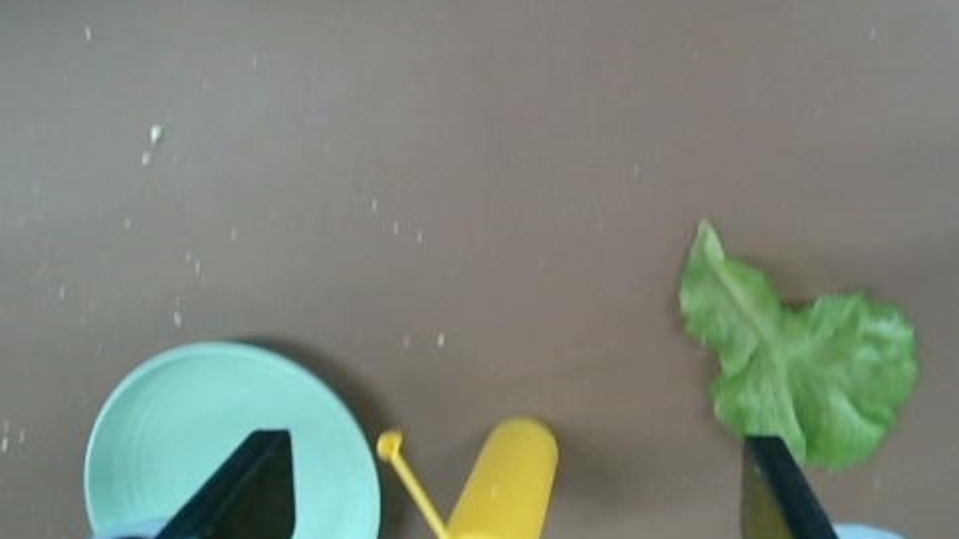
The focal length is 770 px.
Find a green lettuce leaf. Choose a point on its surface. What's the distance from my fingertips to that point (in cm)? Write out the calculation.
Where the fingertips would meet: pixel (525, 453), depth ~ 16.4 cm
Green lettuce leaf: pixel (819, 377), depth ~ 46.0 cm
Ahead = object depth - fingertip depth = 46.0 - 16.4 = 29.6 cm
Right of the fingertips ~ 15.7 cm
Down from the fingertips ~ 6.3 cm
Total distance = sqrt(ahead**2 + right**2 + down**2) = sqrt(29.6**2 + 15.7**2 + 6.3**2) = 34.1 cm
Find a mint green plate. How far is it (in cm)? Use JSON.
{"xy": [181, 413], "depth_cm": 50.1}
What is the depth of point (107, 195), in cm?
50.0
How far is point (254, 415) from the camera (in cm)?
49.9
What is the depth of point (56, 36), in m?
0.493
